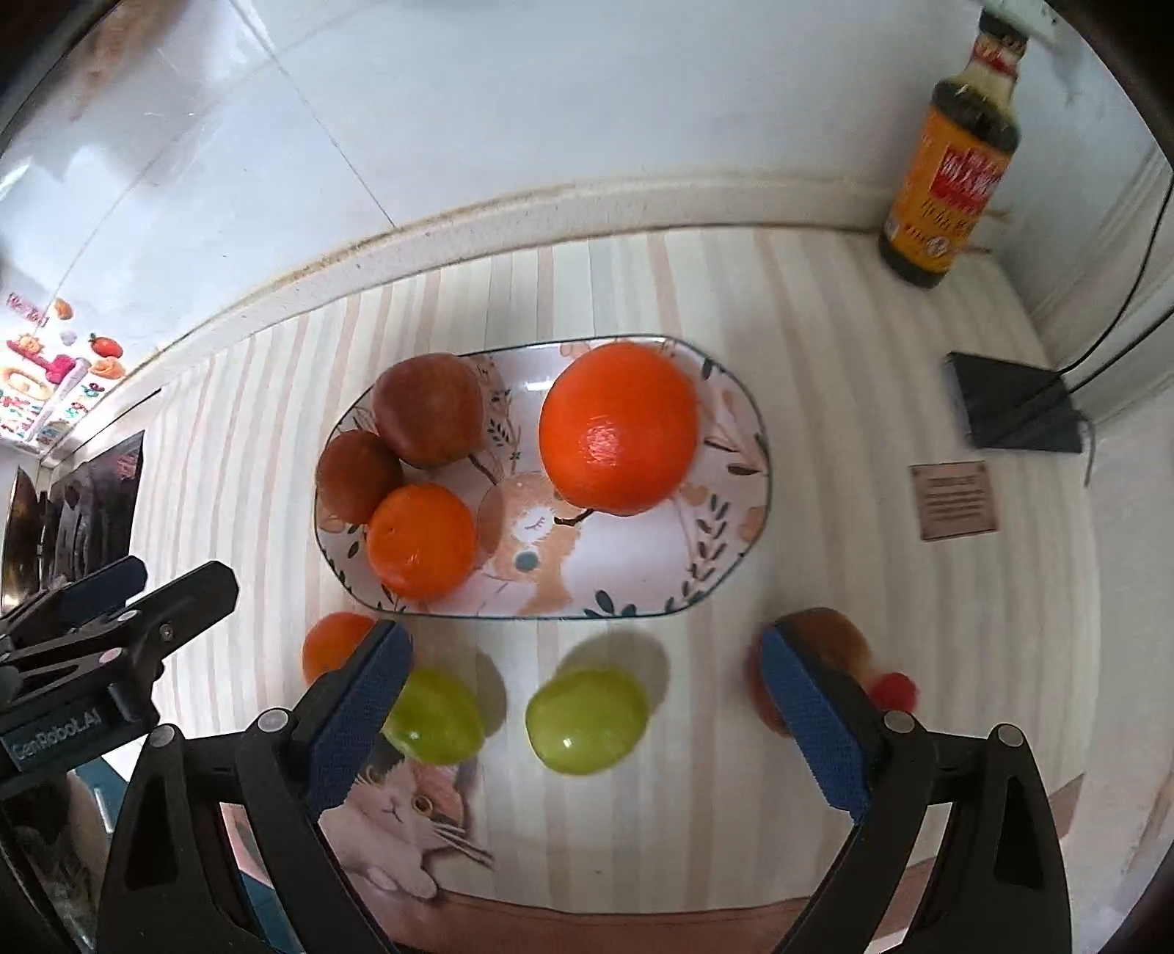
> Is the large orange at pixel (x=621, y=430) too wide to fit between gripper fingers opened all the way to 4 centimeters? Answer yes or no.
yes
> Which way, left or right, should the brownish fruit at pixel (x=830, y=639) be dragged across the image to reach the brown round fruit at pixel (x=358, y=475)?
left
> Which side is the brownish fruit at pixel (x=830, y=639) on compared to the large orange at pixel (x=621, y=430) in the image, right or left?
right
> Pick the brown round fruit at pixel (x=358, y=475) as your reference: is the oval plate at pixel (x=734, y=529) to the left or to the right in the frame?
right
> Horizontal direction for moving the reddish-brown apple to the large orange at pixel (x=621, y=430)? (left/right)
right
